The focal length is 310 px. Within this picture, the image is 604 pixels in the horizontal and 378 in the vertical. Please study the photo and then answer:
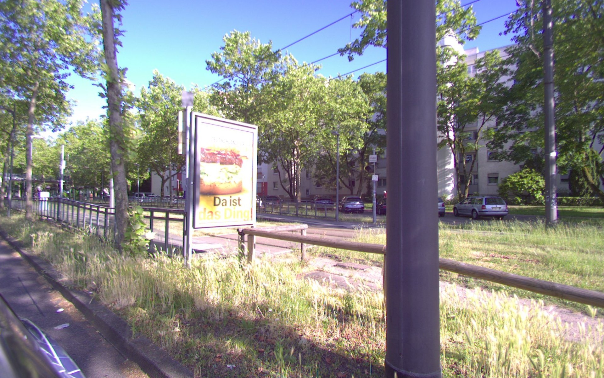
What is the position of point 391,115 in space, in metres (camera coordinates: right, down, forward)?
(0.62, -0.46, 2.06)

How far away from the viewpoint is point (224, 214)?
18.8 feet

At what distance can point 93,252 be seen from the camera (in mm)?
7417

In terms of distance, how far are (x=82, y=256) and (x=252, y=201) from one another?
372cm

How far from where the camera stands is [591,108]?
19.2 metres

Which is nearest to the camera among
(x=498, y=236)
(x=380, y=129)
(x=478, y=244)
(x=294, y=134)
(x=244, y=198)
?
(x=244, y=198)

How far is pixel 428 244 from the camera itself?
314 inches

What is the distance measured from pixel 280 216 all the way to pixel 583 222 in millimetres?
13402

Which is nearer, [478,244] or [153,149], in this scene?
[478,244]

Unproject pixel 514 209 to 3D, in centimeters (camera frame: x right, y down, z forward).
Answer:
(1847, 181, 2674)

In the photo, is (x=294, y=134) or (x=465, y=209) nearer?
(x=465, y=209)

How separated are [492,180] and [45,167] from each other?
252ft

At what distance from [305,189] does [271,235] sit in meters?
41.9

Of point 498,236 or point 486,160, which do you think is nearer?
point 498,236

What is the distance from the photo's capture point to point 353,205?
2580 cm

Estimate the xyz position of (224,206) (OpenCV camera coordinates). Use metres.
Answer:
(-1.33, 0.33, 5.73)

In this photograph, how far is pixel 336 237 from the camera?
417 inches

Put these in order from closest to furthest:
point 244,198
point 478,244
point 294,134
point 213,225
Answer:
point 213,225
point 244,198
point 478,244
point 294,134

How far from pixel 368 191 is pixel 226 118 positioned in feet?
135

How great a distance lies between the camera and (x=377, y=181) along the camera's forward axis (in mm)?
46661

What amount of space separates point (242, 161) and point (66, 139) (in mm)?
79541

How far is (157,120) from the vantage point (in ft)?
94.0

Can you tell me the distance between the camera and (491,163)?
124 ft
